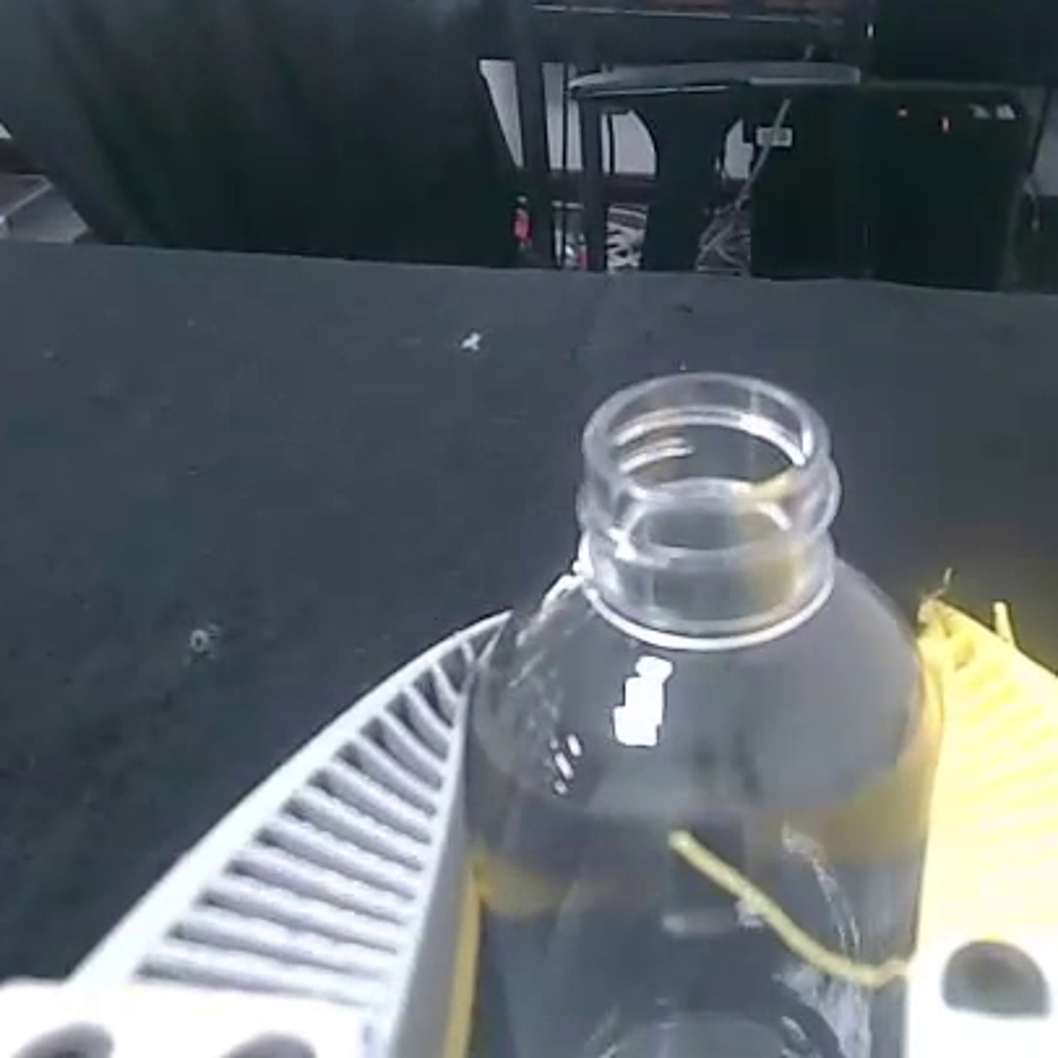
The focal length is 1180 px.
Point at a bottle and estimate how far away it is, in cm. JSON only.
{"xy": [704, 751], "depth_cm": 9.4}
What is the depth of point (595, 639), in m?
0.10
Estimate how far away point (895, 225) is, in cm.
164.5
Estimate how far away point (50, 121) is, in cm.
64.1
